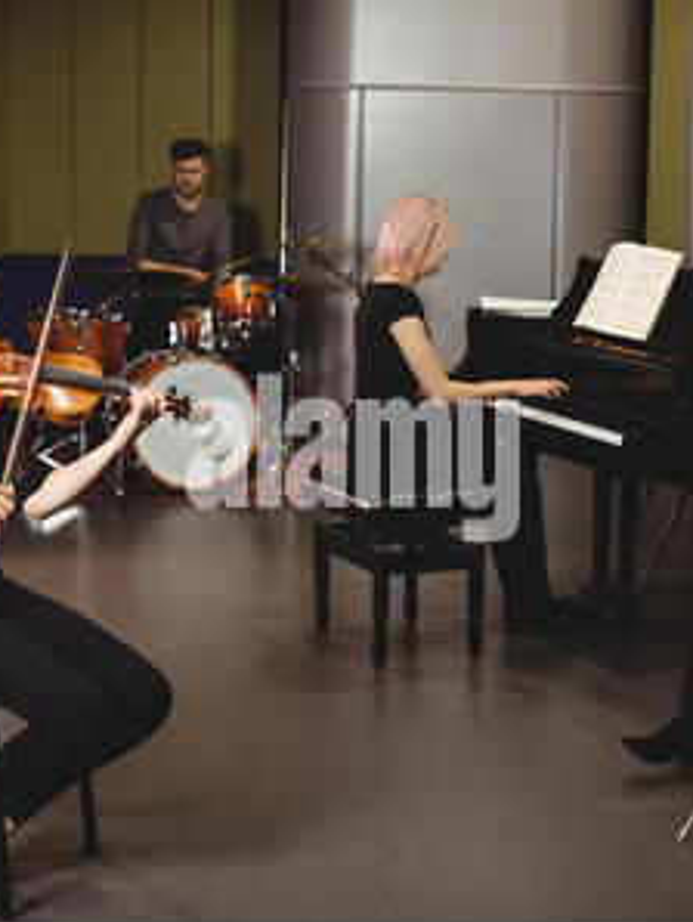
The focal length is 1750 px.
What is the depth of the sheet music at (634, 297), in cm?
471.5
